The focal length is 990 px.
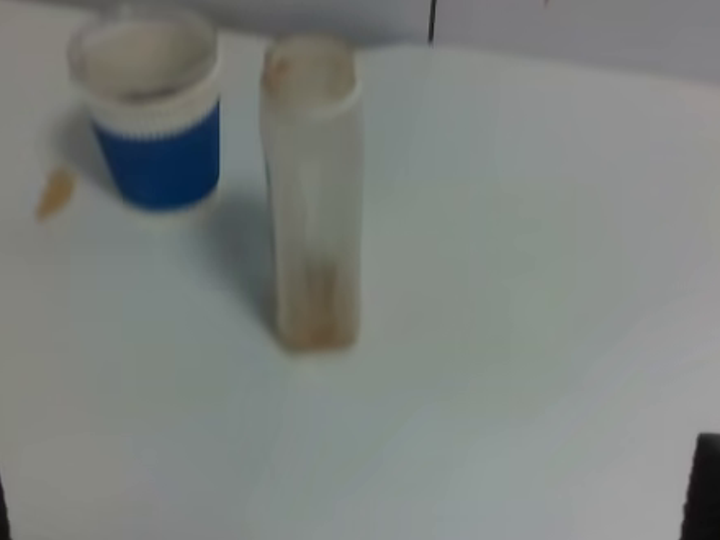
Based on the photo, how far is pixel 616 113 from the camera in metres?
0.629

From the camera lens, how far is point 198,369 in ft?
1.534

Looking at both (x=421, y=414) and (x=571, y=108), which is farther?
(x=571, y=108)

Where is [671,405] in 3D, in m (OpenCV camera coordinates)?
(0.143, 0.062, 0.464)

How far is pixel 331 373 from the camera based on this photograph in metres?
0.469

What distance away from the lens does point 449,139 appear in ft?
1.985

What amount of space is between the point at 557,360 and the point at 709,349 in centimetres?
7.5

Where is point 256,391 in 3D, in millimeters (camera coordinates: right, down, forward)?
(-48, 56, 459)

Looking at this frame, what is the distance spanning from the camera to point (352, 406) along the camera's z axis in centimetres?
45.5

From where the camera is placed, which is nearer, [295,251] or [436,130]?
[295,251]

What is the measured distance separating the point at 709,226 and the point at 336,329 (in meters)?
0.226

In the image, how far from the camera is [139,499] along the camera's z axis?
415 millimetres

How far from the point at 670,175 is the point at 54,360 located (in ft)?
1.174

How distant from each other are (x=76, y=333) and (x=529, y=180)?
268 mm

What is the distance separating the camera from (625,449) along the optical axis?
445 mm

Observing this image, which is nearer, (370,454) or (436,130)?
(370,454)

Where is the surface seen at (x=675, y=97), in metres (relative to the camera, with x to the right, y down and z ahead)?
(0.200, -0.110, 0.644)

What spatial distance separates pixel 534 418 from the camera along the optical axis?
455mm

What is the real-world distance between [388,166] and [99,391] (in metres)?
0.222

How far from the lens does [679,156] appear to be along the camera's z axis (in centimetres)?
59.9

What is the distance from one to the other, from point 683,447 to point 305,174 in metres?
0.207
